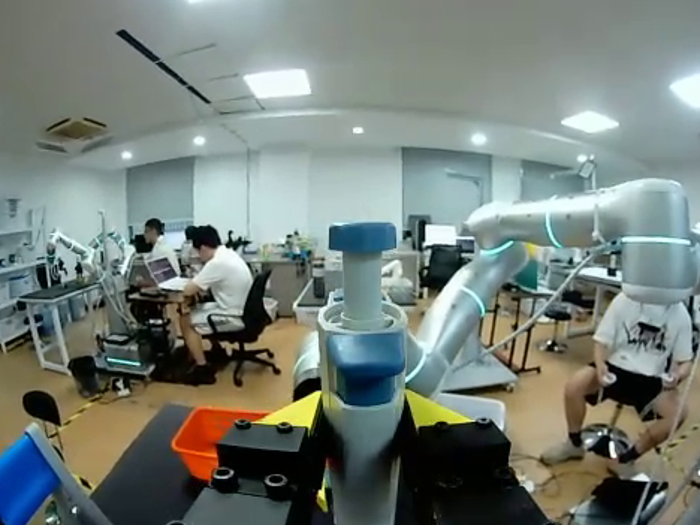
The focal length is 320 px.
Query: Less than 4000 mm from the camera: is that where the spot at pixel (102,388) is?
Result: Yes
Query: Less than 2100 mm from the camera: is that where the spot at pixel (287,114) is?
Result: No
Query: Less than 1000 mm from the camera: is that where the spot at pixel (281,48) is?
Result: No
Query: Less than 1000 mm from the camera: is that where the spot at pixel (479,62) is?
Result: No
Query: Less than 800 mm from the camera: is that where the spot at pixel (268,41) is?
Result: No
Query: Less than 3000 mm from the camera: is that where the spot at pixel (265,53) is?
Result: Yes
